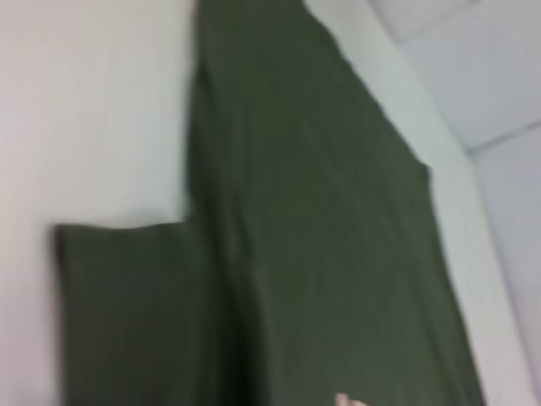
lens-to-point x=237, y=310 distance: 29.5 cm
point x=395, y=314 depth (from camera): 50.9 cm
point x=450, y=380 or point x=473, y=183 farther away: point x=473, y=183
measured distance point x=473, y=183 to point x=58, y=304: 114.1 cm
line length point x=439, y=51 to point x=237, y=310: 90.2 cm
